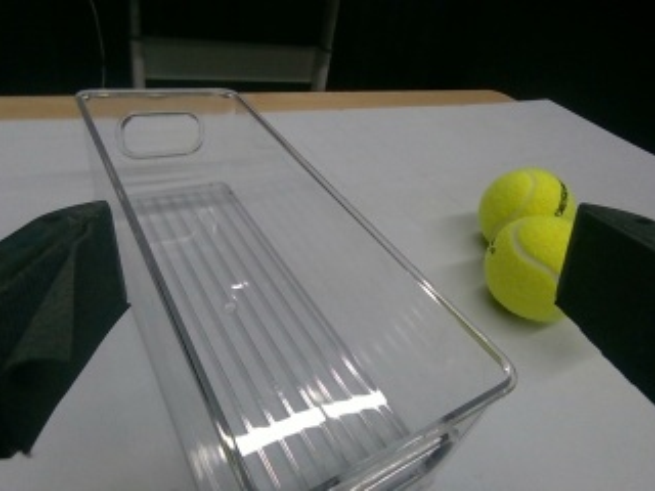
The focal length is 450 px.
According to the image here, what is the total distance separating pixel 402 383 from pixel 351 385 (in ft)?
0.083

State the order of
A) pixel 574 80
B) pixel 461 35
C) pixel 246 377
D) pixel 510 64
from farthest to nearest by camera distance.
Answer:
pixel 461 35, pixel 510 64, pixel 574 80, pixel 246 377

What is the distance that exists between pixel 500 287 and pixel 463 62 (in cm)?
145.3

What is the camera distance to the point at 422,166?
0.438m

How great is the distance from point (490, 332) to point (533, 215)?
3.48 inches

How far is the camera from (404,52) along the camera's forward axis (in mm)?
1767

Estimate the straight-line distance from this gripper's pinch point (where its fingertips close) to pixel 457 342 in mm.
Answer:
88

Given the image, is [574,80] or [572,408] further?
[574,80]

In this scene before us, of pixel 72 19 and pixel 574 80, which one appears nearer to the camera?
pixel 574 80

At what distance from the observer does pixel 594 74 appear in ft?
3.105

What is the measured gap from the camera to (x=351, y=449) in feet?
0.639

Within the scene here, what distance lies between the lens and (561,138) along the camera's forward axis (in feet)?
1.959

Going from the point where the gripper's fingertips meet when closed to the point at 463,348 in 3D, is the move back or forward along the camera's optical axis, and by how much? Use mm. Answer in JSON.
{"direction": "forward", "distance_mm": 60}

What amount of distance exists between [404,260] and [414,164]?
271 mm

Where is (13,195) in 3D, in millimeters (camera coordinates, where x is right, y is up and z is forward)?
(-205, 33, 285)

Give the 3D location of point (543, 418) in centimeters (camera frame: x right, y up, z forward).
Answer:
(11.1, -8.9, 23.0)

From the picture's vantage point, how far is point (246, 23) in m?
1.696

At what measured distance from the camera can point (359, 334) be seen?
23.4 centimetres

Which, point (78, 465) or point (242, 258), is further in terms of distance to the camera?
point (242, 258)

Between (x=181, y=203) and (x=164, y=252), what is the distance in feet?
0.179

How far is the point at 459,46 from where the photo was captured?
61.24 inches

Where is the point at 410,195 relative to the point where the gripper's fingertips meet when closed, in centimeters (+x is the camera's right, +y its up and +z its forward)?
(6.9, 3.9, 28.2)

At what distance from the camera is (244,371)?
0.216 metres

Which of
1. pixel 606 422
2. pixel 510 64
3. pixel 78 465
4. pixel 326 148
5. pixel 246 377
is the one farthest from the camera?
pixel 510 64

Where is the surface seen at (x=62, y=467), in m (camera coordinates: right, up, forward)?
(-0.101, -0.085, 0.166)

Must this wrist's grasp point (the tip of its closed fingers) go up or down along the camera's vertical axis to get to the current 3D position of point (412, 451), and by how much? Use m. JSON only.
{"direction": "down", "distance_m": 0.066}

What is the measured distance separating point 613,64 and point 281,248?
93.4cm
